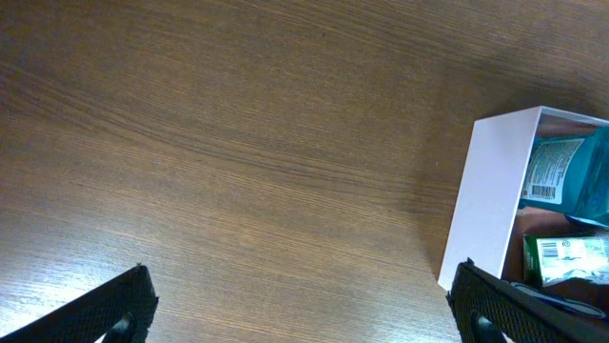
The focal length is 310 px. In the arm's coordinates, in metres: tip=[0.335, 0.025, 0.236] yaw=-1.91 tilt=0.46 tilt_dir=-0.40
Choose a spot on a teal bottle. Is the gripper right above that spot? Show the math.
Teal bottle: at (565, 187)
Spot straight below the gripper: (297, 203)
Error right in the picture: about 0.219 m
Error up in the picture: about 0.025 m
Picture right, in the arm's axes = (cos(yaw), sin(yaw)) = (cos(-1.91), sin(-1.91)) = (-0.333, -0.943)
Picture up, in the arm's axes = (-sin(yaw), cos(yaw)) = (0.943, -0.333)
Move = error right * picture right + error up * picture up = 0.219 * (-0.333, -0.943) + 0.025 * (0.943, -0.333) = (-0.049, -0.215) m
Goal = tip + move = (0.335, 0.025) + (-0.049, -0.215) = (0.286, -0.190) m
Length of the move = sqrt((-0.049)^2 + (-0.215)^2) = 0.221 m
Lined up (within 0.02 m)? 0.221 >= 0.02, so no
